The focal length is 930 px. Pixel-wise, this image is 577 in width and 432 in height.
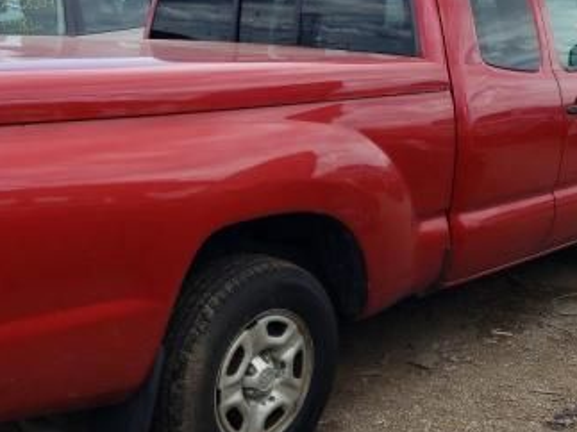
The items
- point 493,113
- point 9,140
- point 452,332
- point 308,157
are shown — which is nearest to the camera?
point 9,140

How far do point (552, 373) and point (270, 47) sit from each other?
6.03 ft

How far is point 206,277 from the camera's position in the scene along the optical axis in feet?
9.17

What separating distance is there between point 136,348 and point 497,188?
1868 millimetres

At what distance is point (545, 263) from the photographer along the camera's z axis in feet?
19.0

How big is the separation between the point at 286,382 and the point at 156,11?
2372 mm

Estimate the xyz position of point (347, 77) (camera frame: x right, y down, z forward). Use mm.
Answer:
(189, -451, 3075)

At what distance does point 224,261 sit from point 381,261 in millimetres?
669

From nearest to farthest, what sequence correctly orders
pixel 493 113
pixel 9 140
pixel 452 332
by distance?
pixel 9 140, pixel 493 113, pixel 452 332

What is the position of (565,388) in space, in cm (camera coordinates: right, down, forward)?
(113, 71, 400)

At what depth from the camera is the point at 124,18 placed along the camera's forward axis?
654cm

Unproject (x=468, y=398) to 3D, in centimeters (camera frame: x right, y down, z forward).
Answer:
(72, 74, 385)

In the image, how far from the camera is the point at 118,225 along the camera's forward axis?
2335 mm

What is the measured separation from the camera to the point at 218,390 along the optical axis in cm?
285

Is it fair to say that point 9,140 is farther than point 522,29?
No

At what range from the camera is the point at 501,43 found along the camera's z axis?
392 centimetres

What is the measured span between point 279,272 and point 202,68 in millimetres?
684

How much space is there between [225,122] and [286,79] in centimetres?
31

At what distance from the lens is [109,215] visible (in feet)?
7.57

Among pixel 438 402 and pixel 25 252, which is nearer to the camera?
pixel 25 252

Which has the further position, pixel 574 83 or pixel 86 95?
pixel 574 83

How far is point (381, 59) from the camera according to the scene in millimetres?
3403

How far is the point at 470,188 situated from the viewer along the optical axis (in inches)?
145
